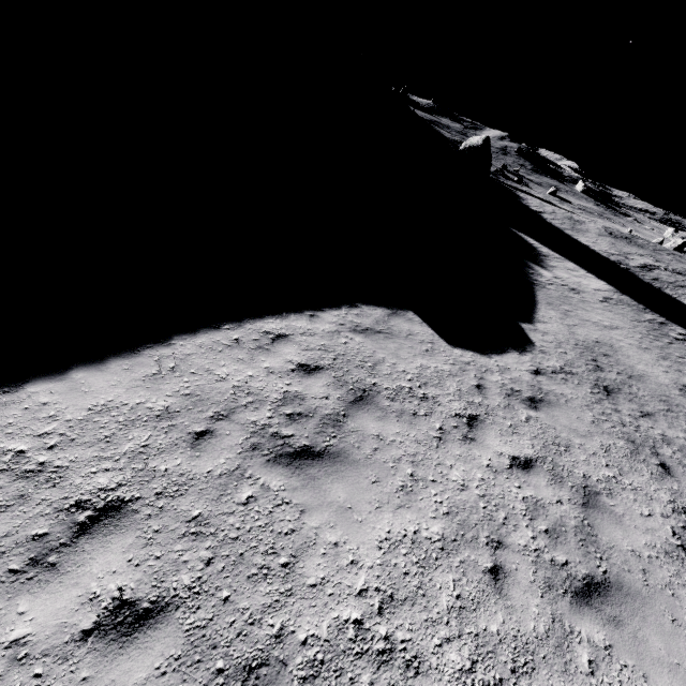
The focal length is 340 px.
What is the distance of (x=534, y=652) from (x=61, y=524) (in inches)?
198

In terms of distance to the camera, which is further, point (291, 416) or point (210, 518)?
point (291, 416)

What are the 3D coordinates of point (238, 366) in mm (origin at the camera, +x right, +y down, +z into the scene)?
(-1827, 403, 5996)

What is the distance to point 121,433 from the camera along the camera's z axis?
4.39 metres

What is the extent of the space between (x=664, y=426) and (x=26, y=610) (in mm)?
12500

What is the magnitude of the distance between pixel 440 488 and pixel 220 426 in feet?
10.9

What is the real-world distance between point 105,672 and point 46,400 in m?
3.29

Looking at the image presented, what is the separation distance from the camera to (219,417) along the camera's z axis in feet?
16.3

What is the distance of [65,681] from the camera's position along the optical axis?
2607 millimetres

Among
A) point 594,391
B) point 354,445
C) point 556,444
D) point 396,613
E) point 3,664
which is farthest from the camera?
point 594,391

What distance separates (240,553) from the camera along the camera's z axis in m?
3.63

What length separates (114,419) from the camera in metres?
4.53

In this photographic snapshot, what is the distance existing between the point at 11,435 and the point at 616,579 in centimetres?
791

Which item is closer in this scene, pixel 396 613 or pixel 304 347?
pixel 396 613

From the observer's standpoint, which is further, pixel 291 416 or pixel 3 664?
pixel 291 416

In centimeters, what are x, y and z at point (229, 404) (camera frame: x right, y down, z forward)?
(-172, 94, 523)

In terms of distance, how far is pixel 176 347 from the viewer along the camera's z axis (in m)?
5.96

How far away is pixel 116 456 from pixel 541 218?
3253 cm

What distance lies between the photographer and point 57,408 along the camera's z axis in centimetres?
445

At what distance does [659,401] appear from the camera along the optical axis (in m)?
10.0

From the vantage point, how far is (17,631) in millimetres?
2744

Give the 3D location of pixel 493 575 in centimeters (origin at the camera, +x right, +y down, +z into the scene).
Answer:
(184, 283, 418)

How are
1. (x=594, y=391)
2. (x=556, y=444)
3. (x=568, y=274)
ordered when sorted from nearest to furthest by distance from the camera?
1. (x=556, y=444)
2. (x=594, y=391)
3. (x=568, y=274)
